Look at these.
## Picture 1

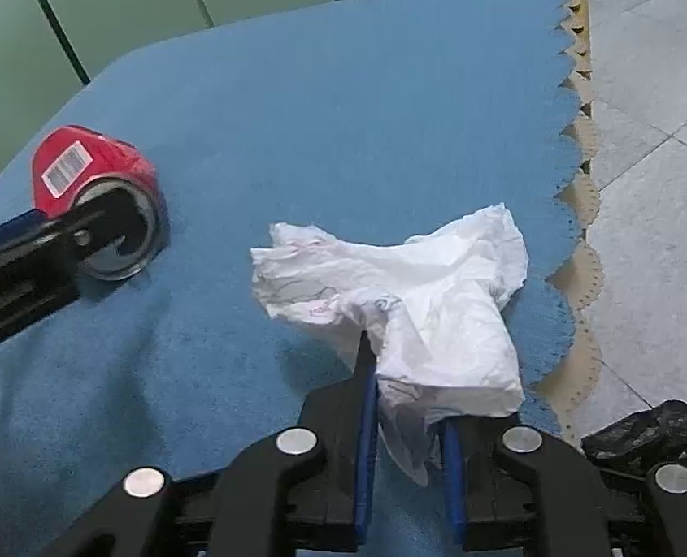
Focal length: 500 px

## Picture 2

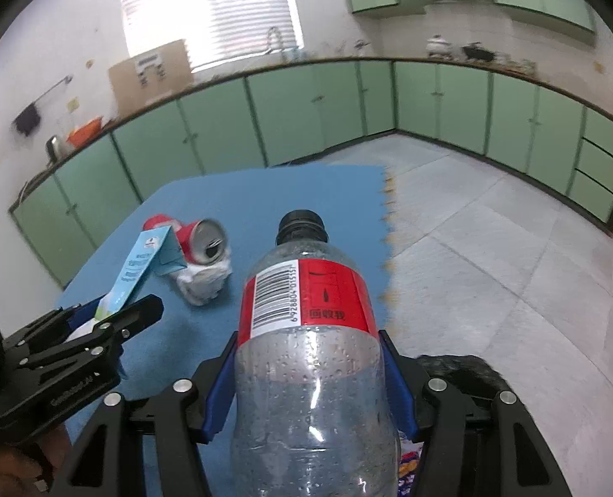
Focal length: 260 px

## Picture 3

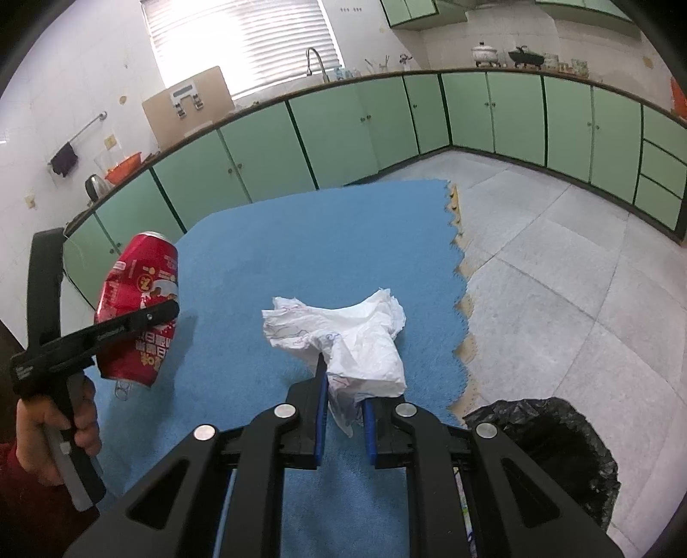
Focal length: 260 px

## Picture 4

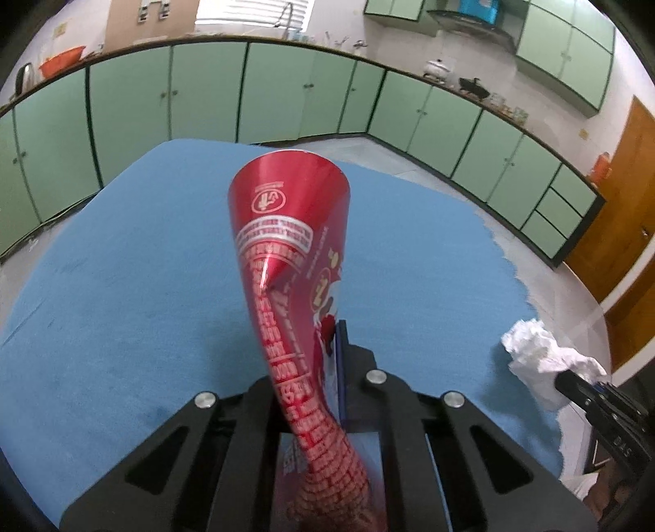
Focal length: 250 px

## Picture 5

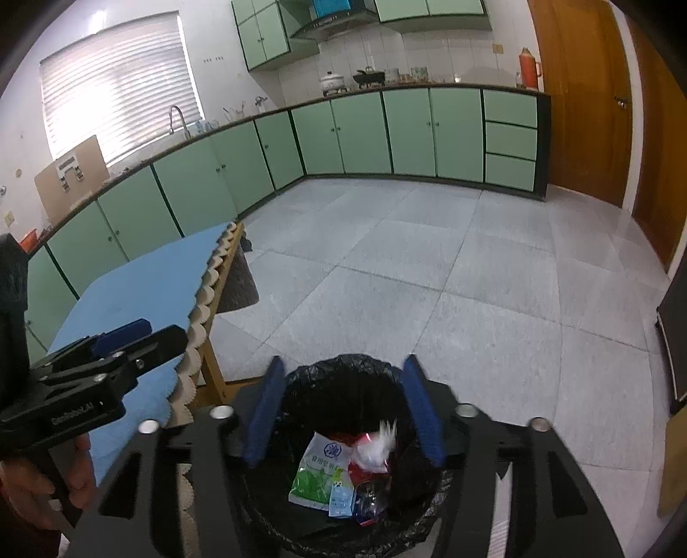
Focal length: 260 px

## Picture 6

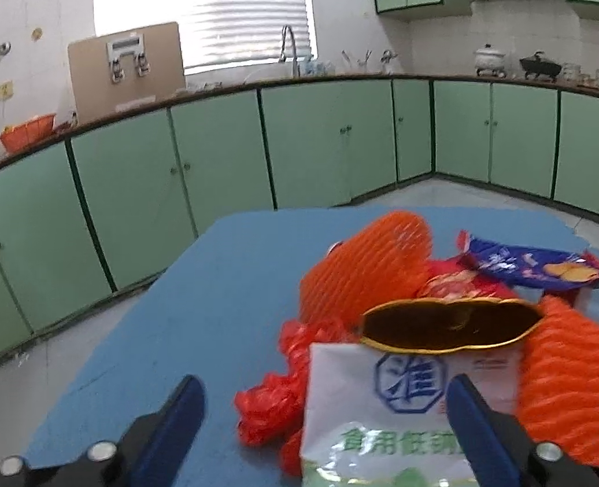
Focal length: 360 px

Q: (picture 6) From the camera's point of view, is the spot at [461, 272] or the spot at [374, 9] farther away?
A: The spot at [374, 9] is further away.
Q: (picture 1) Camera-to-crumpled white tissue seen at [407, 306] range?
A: About 11.7 cm from the camera.
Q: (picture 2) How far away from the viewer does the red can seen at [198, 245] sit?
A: Looks like 25.8 cm.
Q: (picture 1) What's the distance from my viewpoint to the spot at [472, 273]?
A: It's 12.5 cm away.
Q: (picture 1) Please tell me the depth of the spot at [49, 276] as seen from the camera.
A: Approximately 11.9 cm.
